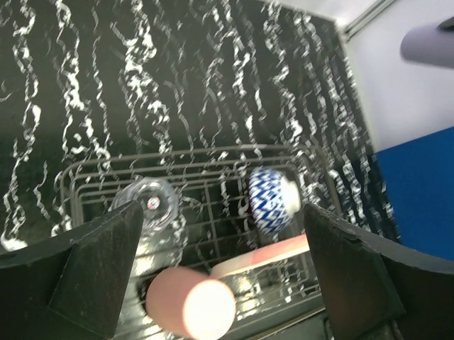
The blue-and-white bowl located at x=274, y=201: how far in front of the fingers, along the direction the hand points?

6.0 inches.

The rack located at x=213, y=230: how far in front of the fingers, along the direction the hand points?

6.0 inches.

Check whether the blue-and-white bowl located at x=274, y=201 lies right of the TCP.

Yep.

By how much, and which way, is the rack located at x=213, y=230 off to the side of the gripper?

Left by 0.9 inches.

